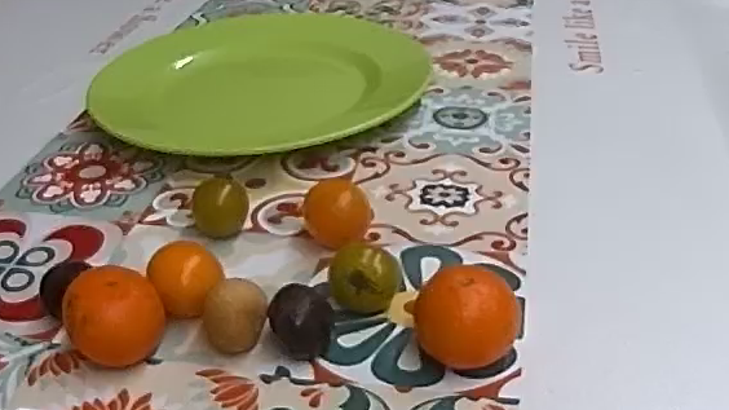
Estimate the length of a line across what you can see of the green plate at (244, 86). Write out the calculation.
Real size: about 21.8 cm
Edge pixels: (86, 103), (430, 63)
Size in pixels = sqrt((430 - 86)^2 + (103 - 63)^2) = 346 px
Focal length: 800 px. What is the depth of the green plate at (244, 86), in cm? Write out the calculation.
Depth = focal length * real size / size in pixels = 800 * 21.8 / 346 = 50.4 cm
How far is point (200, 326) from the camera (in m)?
0.318
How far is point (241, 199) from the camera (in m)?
0.369
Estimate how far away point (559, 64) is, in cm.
55.8
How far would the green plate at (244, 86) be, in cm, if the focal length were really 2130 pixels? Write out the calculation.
Depth = focal length * real size / size in pixels = 2130 * 21.8 / 346 = 134.2 cm
